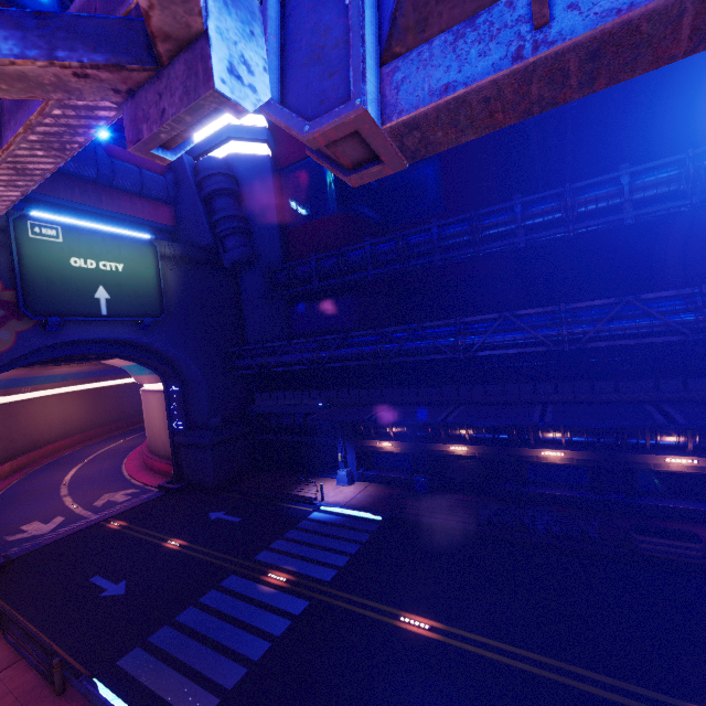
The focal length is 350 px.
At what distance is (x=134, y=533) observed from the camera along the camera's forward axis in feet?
70.8

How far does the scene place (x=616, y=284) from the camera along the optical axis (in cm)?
3194

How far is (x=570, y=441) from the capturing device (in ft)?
62.2

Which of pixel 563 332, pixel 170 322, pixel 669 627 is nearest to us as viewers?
pixel 669 627

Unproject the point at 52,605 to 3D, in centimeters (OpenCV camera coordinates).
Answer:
(-1329, 1115, 1561)

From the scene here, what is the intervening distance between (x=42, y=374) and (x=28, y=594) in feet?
120

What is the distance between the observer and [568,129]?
25703 millimetres

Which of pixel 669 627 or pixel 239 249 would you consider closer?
pixel 669 627

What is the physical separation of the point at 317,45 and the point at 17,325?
2413 centimetres

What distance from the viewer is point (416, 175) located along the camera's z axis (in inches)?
1332

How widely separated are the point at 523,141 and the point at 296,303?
3807 cm

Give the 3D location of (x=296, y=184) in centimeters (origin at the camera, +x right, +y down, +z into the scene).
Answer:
(-508, -1503, 3155)

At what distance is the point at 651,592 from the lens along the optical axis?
41.5 ft

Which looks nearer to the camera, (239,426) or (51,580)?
(51,580)

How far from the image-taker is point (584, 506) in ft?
60.4

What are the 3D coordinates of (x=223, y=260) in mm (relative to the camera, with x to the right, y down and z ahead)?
(-9914, -7045, 27000)

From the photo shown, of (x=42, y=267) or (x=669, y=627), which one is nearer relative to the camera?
(x=669, y=627)

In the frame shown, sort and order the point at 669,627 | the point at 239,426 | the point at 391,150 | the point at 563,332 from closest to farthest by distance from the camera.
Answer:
the point at 391,150 < the point at 669,627 < the point at 563,332 < the point at 239,426

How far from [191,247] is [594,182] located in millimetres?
26518

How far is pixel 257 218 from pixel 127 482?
26145 millimetres

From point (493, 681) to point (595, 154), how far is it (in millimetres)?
45581

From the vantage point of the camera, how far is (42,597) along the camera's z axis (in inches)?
639

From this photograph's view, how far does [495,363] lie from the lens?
69.5ft
